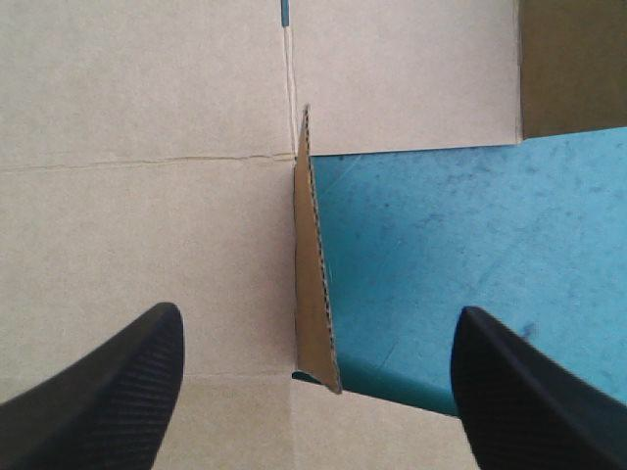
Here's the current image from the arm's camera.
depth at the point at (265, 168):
23.4 cm
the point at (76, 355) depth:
24.5 cm
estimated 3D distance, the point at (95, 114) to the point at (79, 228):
5.7 cm
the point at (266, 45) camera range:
23.2 cm
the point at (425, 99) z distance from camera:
22.7 cm
